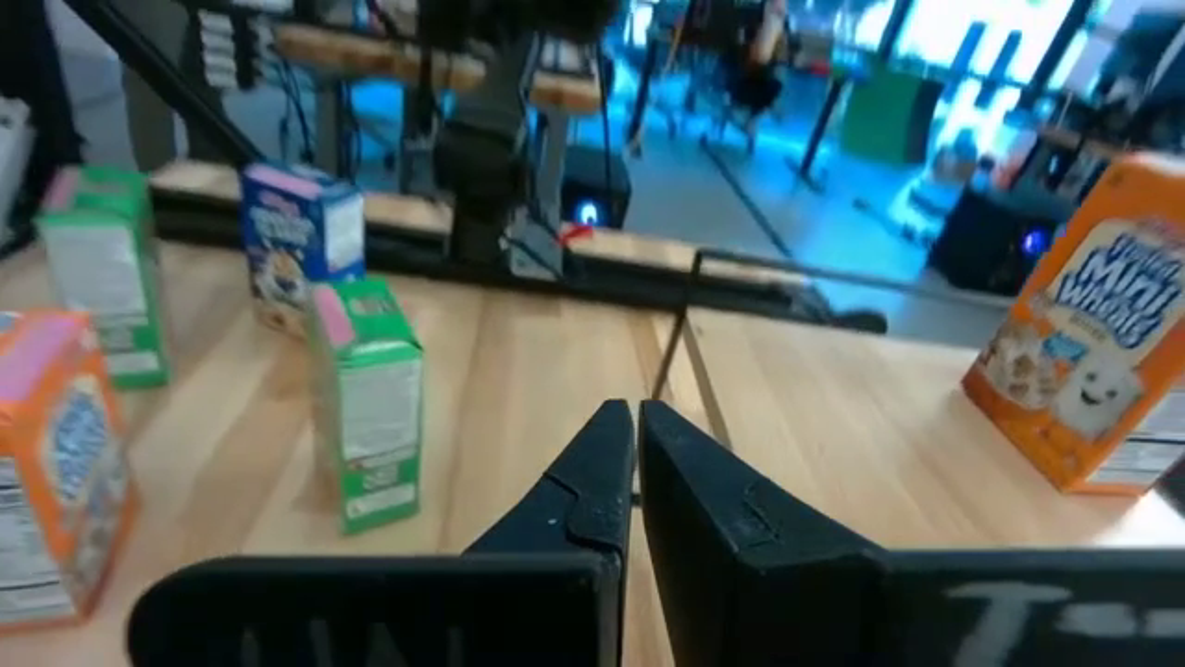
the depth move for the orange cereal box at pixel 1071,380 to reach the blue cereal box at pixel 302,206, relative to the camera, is farther
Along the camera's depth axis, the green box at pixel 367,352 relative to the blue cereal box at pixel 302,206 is closer.
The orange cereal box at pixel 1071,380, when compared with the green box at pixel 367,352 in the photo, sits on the right.
